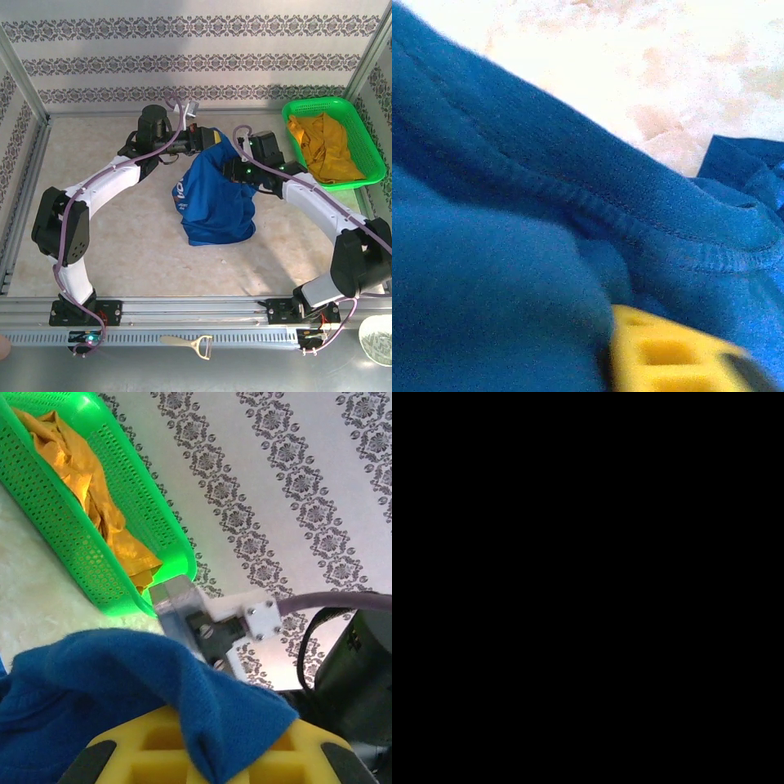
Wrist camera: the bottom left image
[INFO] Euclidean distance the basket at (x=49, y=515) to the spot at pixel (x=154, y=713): 41 centimetres.
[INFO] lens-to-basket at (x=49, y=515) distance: 42 centimetres.
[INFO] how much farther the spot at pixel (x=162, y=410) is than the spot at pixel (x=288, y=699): 39 centimetres.
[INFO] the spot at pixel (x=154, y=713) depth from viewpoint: 8 centimetres.
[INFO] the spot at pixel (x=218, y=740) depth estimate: 6 centimetres.
